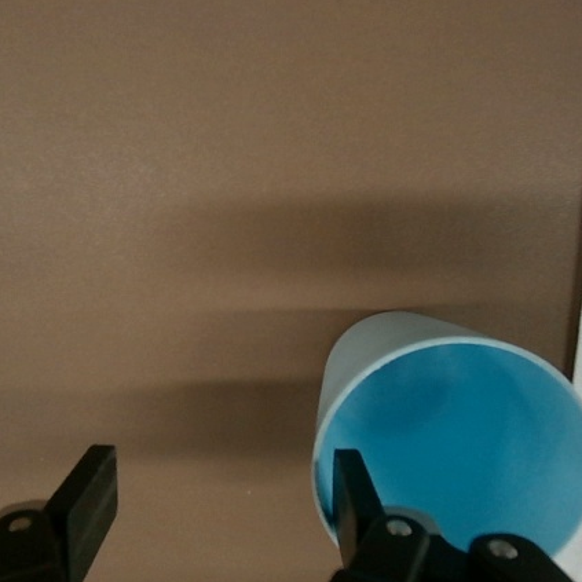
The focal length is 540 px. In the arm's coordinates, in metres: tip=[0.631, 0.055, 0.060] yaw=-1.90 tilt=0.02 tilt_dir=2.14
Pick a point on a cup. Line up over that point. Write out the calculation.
Cup: pixel (453, 436)
Spot straight below the gripper: (235, 415)
Offset right in the picture ≈ 0.087 m
Offset up in the picture ≈ -0.005 m
Picture right, in the arm's axes = (cos(yaw), sin(yaw)) = (cos(-1.90), sin(-1.90)) = (-0.323, -0.946)
Picture up, in the arm's axes = (-sin(yaw), cos(yaw)) = (0.946, -0.323)
Move = offset right × picture right + offset up × picture up = 0.087 × (-0.323, -0.946) + (-0.005) × (0.946, -0.323) = (-0.033, -0.081) m
Target = tip + move = (0.631, 0.055) + (-0.033, -0.081) = (0.598, -0.026) m
Length of the move = √((-0.033)² + (-0.081)²) = 0.087 m
Lined up before moving (within 0.02 m)? 0.087 ≥ 0.02, so no
